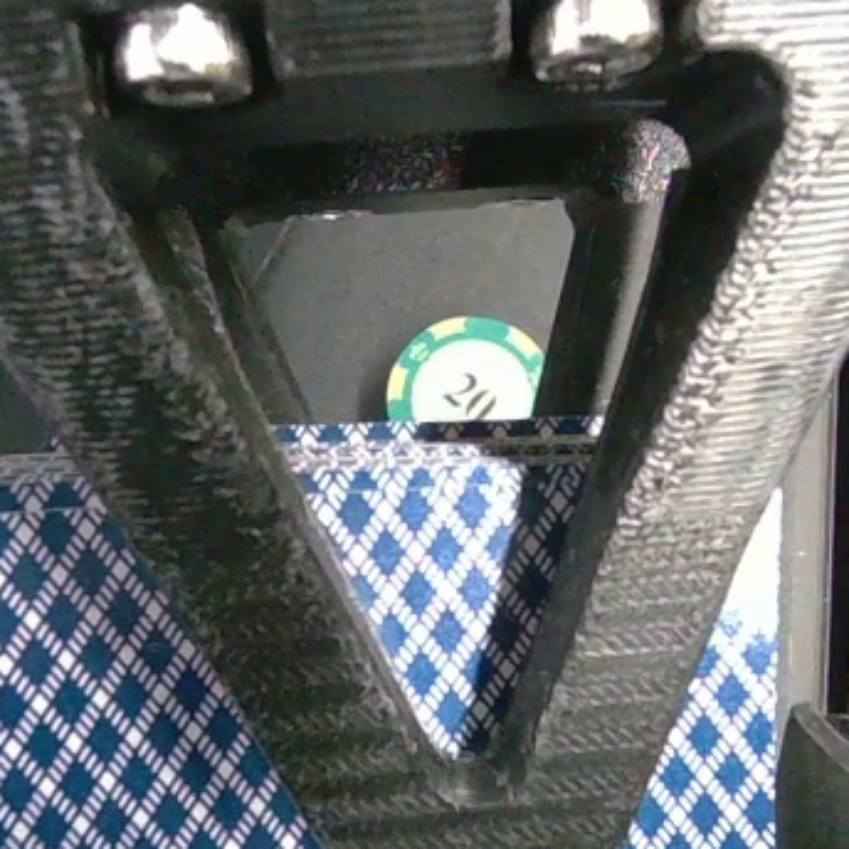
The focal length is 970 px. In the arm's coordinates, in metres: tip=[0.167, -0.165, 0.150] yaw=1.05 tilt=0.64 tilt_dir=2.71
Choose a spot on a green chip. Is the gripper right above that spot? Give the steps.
Green chip: pixel (470, 366)
Going straight down, the gripper lands at: (425, 768)
Error right in the image ~ 0.002 m
Error up in the image ~ 0.074 m
Image right, in the arm's axes = (cos(yaw), sin(yaw)) = (cos(1.05), sin(1.05)) = (0.498, 0.867)
Image up, in the arm's axes = (-sin(yaw), cos(yaw)) = (-0.867, 0.498)
Move = error right * image right + error up * image up = 0.002 * (0.498, 0.867) + 0.074 * (-0.867, 0.498) = (-0.063, 0.039) m
New position = tip + move = (0.167, -0.165) + (-0.063, 0.039) = (0.104, -0.126) m
Distance to move = sqrt((-0.063)**2 + 0.039**2) = 0.074 m
Lined up (within 0.02 m)? 0.074 >= 0.02, so no
